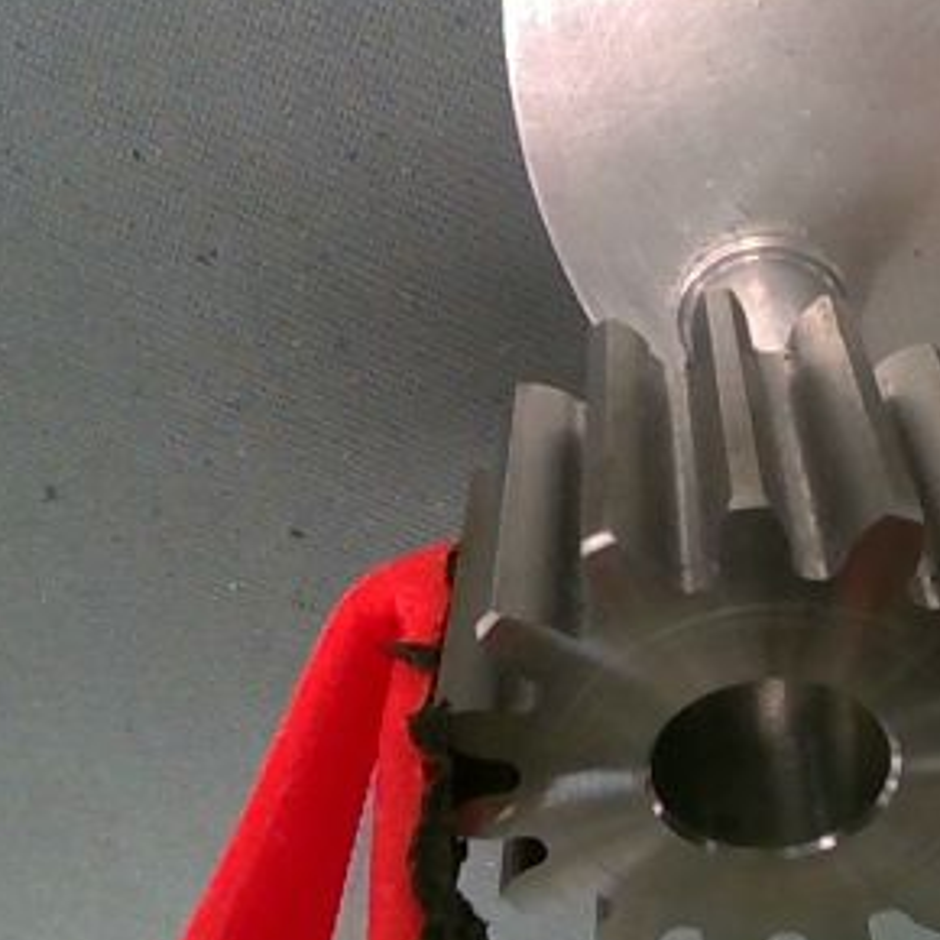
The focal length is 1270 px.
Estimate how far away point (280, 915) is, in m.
0.06
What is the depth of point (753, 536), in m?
0.07
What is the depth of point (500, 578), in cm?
7.4
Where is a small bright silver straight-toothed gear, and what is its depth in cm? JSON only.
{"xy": [773, 656], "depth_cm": 7.4}
